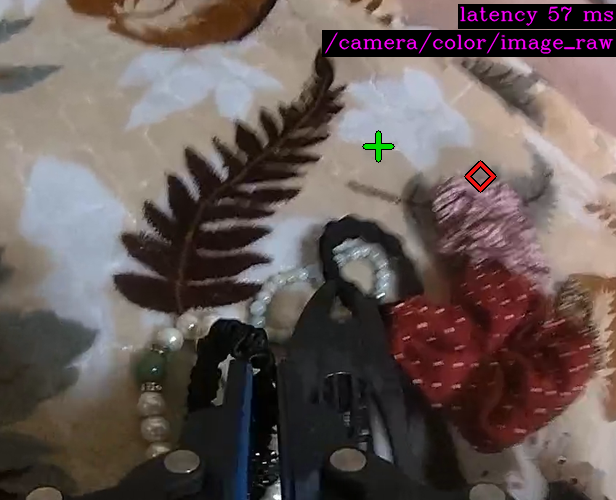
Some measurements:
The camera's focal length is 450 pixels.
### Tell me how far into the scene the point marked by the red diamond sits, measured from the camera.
About 29.8cm.

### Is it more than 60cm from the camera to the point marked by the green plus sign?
No

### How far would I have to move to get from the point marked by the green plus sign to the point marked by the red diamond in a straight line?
Close to 8.4cm.

